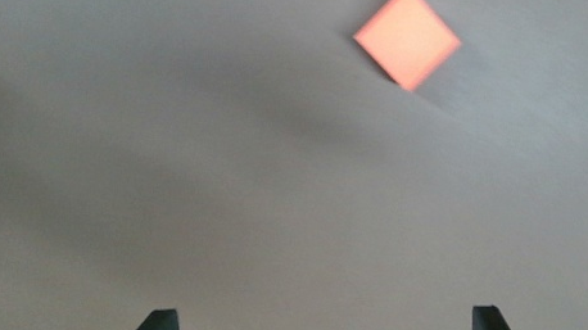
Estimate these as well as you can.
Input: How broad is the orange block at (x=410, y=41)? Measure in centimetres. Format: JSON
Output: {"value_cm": 6.6}
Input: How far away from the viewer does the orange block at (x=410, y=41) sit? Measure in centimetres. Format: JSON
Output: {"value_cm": 40.9}
